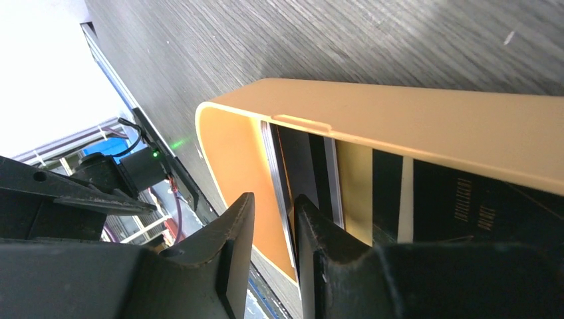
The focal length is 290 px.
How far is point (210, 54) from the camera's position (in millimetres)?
198

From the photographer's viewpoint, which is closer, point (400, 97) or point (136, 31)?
point (400, 97)

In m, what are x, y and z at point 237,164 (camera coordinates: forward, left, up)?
(0.178, 0.026, -0.001)

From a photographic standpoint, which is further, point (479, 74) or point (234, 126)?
point (234, 126)

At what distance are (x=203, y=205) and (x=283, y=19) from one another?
0.357m

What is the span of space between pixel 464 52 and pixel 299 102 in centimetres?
5.0

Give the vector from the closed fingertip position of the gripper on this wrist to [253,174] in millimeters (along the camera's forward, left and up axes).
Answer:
(37, 13, 11)

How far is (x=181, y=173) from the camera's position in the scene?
449 millimetres

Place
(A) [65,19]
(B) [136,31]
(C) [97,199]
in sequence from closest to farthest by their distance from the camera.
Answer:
1. (C) [97,199]
2. (B) [136,31]
3. (A) [65,19]

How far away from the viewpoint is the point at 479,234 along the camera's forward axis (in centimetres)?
8.0

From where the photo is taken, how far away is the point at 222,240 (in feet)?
0.271

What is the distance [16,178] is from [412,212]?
0.242 m

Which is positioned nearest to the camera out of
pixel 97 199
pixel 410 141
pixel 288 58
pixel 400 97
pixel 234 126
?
pixel 410 141

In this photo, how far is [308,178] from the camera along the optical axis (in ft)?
0.427

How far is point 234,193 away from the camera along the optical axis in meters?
0.185

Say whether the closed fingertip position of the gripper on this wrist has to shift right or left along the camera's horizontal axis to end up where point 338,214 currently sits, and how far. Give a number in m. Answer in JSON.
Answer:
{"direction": "right", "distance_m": 0.030}

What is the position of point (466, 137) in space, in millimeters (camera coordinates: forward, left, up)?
(61, -40, 5)

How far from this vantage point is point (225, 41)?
0.579 feet

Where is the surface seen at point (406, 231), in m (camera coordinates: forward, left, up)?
(0.104, -0.046, -0.025)

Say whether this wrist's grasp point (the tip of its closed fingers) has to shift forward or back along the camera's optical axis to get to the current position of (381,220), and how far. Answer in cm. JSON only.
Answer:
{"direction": "back", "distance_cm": 3.6}

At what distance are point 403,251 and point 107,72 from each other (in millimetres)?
654

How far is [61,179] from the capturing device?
0.204 m

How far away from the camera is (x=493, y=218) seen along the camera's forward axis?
7.5cm

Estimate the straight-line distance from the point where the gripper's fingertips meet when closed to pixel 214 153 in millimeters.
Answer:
46

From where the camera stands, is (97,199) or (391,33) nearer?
(391,33)

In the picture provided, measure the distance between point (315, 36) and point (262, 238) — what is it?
4.60 inches

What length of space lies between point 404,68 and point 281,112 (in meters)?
0.045
